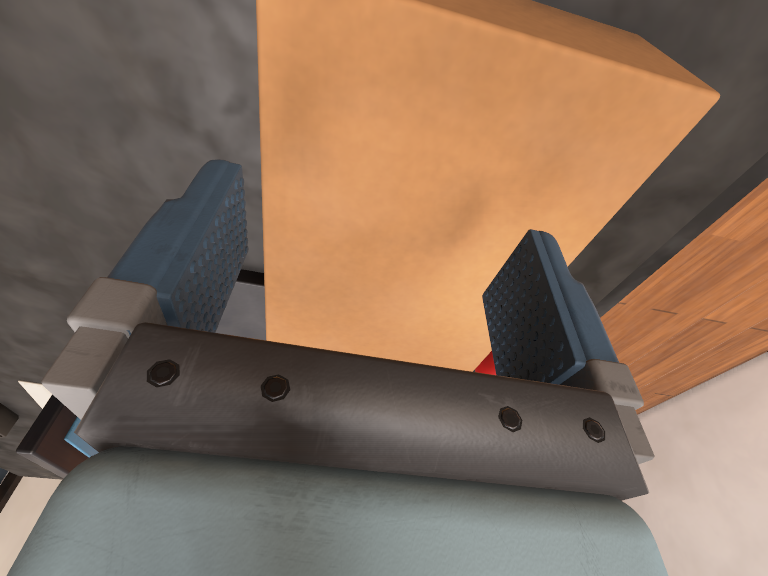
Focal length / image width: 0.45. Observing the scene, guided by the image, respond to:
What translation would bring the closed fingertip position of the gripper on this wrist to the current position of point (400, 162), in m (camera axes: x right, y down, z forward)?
(0.008, -0.034, 0.019)

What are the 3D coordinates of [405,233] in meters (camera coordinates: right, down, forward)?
(0.011, -0.027, 0.178)

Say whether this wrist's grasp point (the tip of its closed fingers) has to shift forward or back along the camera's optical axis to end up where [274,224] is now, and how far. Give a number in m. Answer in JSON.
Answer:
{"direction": "forward", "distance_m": 0.046}

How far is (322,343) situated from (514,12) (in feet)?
0.690

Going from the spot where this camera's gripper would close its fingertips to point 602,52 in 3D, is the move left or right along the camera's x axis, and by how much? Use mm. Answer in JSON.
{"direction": "right", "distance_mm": 76}

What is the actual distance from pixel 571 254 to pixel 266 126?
6.11 inches

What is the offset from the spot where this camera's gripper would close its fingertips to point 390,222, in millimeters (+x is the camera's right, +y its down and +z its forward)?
(4, -14, 43)

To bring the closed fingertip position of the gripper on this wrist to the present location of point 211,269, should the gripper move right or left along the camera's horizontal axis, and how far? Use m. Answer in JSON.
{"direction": "left", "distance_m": 0.045}

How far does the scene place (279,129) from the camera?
140mm

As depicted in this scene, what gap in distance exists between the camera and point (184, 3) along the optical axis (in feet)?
0.550

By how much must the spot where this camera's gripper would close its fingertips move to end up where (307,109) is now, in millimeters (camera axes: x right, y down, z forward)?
(-27, -49, 4)

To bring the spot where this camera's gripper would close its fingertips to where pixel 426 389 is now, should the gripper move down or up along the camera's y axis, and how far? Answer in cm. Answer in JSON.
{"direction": "down", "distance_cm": 3.6}

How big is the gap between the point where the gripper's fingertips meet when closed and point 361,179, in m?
0.040

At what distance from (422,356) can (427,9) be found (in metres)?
0.209

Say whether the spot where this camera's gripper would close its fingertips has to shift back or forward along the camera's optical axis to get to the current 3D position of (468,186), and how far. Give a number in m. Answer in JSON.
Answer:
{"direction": "forward", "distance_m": 0.026}

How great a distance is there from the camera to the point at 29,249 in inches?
11.64

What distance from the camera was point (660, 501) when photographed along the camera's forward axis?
2.177m

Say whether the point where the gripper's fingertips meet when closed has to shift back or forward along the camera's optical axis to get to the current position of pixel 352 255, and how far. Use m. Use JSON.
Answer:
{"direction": "forward", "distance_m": 0.060}

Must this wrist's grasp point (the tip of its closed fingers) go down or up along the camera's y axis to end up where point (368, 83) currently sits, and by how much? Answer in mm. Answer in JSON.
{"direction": "up", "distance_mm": 54}

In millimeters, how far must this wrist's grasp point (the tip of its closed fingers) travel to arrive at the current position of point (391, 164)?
39
